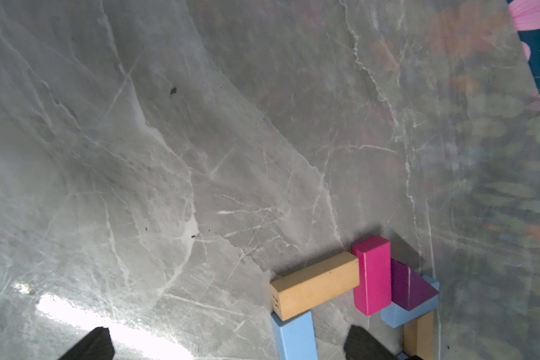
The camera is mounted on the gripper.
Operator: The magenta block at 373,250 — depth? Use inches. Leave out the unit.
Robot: 8.1
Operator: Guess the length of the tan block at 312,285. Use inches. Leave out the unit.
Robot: 3.1
